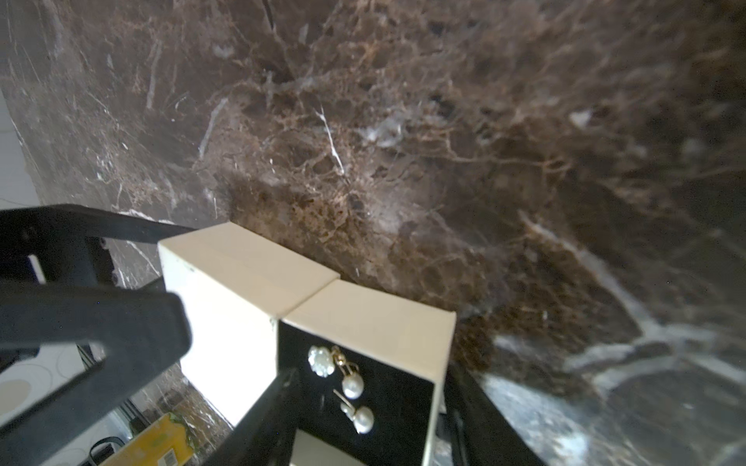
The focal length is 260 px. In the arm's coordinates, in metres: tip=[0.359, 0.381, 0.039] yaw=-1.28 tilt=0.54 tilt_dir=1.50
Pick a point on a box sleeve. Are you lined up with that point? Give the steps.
Box sleeve: pixel (234, 290)
Spot straight below the gripper: (373, 380)
Error right in the picture ≈ -0.051 m
Error up in the picture ≈ 0.027 m
Picture right, in the arm's axes = (cos(yaw), sin(yaw)) = (cos(-1.28), sin(-1.28)) = (0.287, -0.958)
Picture up, in the arm's axes = (-sin(yaw), cos(yaw)) = (0.958, 0.287)
Move = error right × picture right + error up × picture up = -0.051 × (0.287, -0.958) + 0.027 × (0.958, 0.287) = (0.011, 0.057) m
New position = tip + move = (0.359, 0.381) + (0.011, 0.057) = (0.370, 0.438) m
Length of the move = √(0.011² + 0.057²) = 0.058 m
Lined up (within 0.02 m)? 0.058 ≥ 0.02, so no
